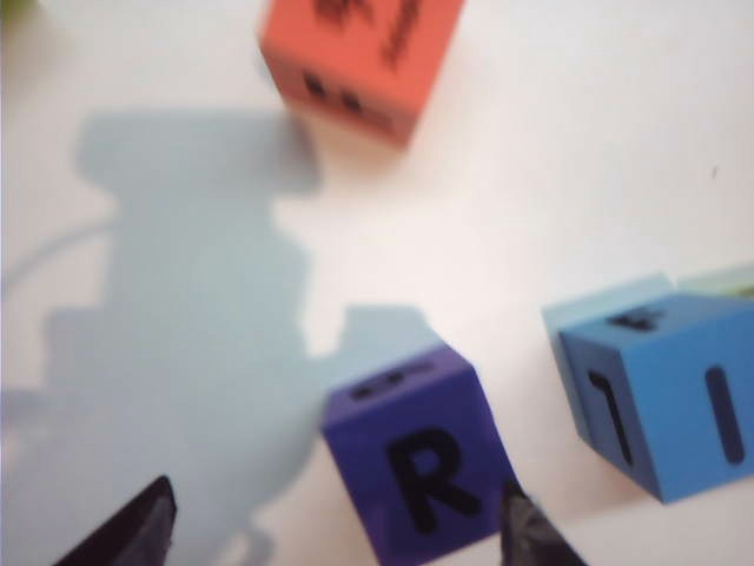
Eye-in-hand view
In the displayed image, does the purple block at (x=417, y=451) lie down or up relative to the orange block at (x=359, y=59)?
Answer:
down
From the camera's view, is my hand to the left of the carried block at (x=663, y=368)? Return a boolean.
Answer:
true
Horizontally in the photo, is the path from the purple block at (x=417, y=451) to the carried block at (x=663, y=368) to the right or to the left?
Answer:
right
In camera-relative terms, what left/right, up/down and forward/back movement carries the carried block at (x=663, y=368) to the position of the orange block at (x=359, y=59)?
Answer:
0.093 m left, 0.090 m up, 0.013 m back
